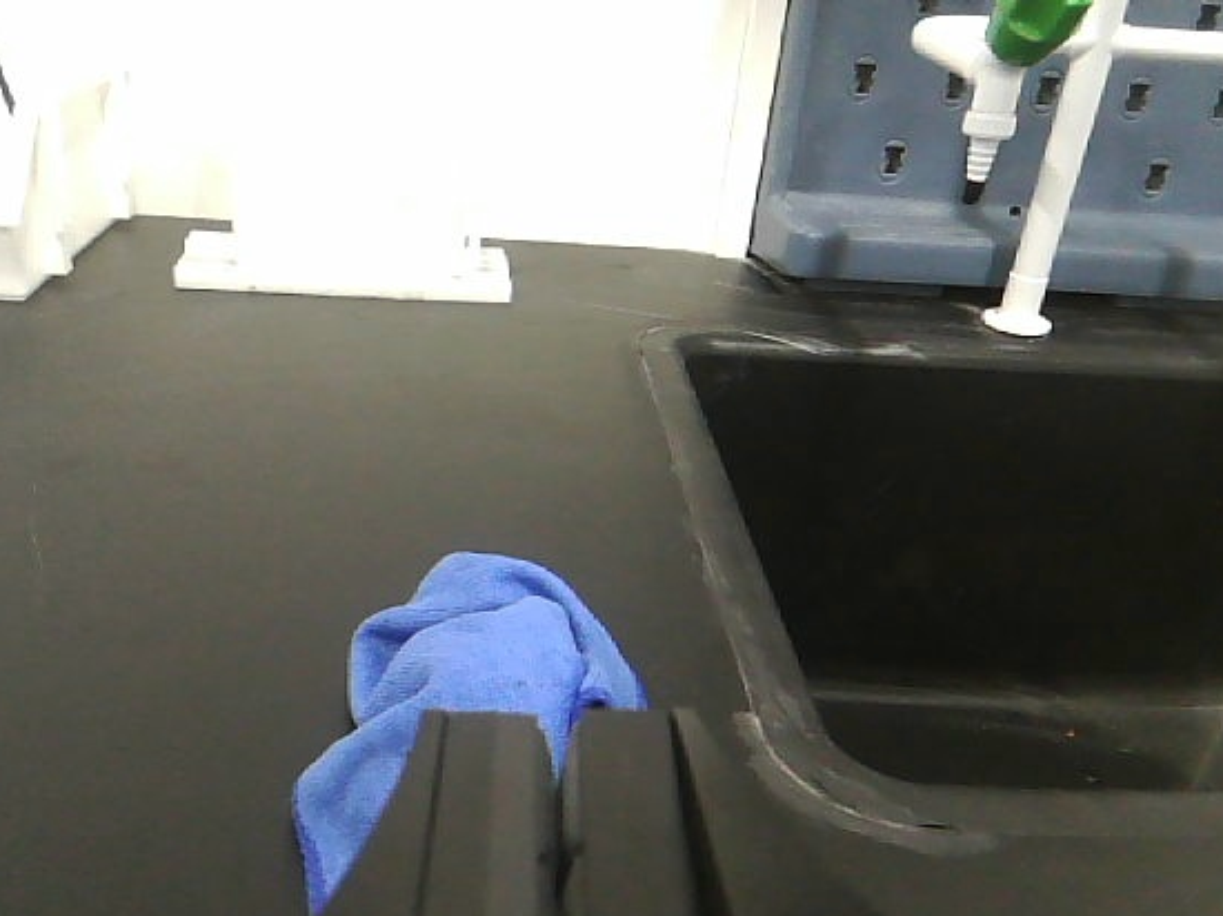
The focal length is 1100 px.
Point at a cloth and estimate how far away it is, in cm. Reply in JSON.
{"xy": [472, 679], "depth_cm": 28.6}
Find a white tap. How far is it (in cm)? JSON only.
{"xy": [1052, 181], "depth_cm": 70.4}
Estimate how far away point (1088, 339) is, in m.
0.752
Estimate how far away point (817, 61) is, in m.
0.789
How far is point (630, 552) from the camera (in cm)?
46.8
